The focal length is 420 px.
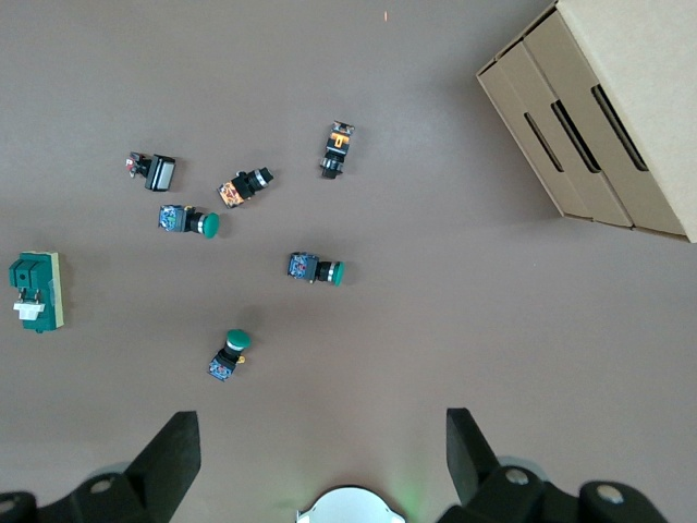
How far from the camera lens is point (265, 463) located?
2.345 feet

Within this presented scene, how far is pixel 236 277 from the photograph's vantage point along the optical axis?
2.127 ft

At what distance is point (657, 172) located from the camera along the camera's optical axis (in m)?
0.36

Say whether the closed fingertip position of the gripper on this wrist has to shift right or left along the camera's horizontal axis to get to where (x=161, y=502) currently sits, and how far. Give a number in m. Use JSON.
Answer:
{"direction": "left", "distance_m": 0.043}

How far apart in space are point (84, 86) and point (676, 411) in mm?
1036

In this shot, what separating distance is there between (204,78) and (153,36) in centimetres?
8.9

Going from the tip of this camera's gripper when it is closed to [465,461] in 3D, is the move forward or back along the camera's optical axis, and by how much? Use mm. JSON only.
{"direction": "back", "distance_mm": 40}

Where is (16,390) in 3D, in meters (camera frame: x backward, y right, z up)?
(-0.698, -0.559, -0.213)

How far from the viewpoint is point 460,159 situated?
1.979 ft

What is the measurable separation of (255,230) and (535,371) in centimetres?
49.1

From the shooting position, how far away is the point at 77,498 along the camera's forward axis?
10.0 cm

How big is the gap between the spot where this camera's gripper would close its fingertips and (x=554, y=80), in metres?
0.40

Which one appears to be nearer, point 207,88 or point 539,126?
point 539,126

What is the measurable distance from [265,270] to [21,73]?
1.451 ft

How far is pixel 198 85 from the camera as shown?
1.941ft

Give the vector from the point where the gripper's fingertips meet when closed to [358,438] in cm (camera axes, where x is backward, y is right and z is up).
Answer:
(-53.7, 2.4, -23.2)

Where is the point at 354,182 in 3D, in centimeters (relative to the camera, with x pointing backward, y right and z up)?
(-61.4, 0.5, 11.7)

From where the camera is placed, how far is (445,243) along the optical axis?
62.9 centimetres

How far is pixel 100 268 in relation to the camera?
651mm

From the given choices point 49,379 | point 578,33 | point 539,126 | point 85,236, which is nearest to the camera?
point 578,33

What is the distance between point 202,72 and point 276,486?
67.2 centimetres

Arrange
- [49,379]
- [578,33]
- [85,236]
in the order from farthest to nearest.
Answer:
[49,379] > [85,236] > [578,33]

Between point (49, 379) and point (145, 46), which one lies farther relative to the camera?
point (49, 379)

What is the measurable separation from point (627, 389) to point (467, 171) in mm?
439

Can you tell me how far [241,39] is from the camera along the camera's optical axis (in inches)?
22.77

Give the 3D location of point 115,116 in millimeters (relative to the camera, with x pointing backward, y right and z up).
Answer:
(-603, -339, 212)
